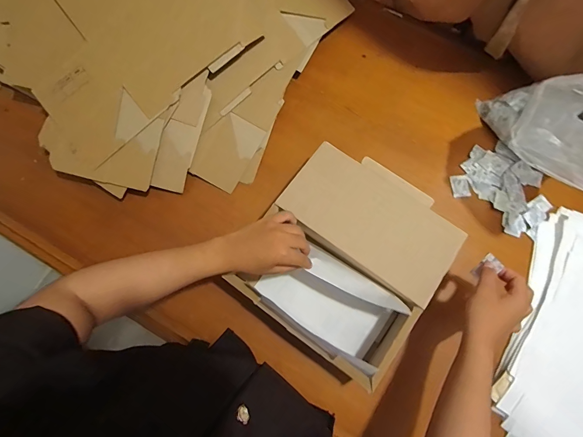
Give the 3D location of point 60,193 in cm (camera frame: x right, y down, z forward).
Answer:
(-43.6, -4.8, 61.9)

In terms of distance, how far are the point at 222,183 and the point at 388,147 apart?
324 millimetres

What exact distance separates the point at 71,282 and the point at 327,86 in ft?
1.77

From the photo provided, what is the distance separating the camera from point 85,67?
0.57 metres

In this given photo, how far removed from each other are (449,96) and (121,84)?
605 millimetres

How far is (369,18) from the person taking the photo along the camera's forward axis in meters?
0.68

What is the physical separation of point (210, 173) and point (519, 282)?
51.2 cm

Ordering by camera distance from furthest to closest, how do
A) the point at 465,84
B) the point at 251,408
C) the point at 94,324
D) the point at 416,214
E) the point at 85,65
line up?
the point at 465,84
the point at 85,65
the point at 416,214
the point at 94,324
the point at 251,408

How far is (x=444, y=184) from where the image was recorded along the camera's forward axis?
0.60 m

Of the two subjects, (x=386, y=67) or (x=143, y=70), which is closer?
(x=143, y=70)

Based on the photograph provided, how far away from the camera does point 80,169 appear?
57.4 cm

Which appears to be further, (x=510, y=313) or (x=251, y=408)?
(x=510, y=313)

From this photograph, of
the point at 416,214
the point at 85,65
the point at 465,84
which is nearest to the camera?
the point at 416,214

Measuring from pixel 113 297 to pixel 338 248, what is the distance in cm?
31.7

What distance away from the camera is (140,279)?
0.39m

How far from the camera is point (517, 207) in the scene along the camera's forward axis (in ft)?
1.90

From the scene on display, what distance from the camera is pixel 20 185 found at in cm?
62.2

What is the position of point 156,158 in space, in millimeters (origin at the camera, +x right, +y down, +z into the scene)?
(-238, -105, 579)

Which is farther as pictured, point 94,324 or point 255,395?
point 94,324

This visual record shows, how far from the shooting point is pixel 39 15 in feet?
1.87

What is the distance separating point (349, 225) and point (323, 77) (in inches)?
12.56

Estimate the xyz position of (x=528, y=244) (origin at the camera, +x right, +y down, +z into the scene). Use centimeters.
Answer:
(41.3, 4.5, 57.0)

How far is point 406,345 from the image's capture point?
1.837 feet
